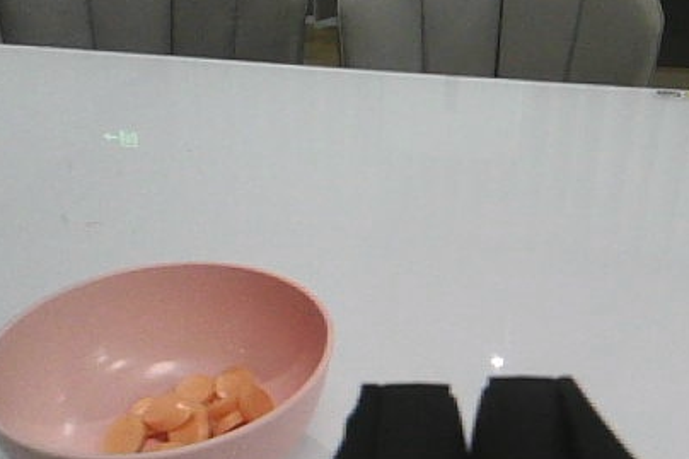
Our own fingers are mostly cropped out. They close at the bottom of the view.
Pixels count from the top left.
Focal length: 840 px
- What's the forward offset of the bowl at 115,340 from the fingertips along the tool axis, in centimetres? Round it.
- Measured along the approach axis, the fingertips are short of the bowl at 115,340 by 23 cm.
- I need to center on the bowl at 115,340. Shift left or right?
- The bowl at 115,340 is positioned to the gripper's left.
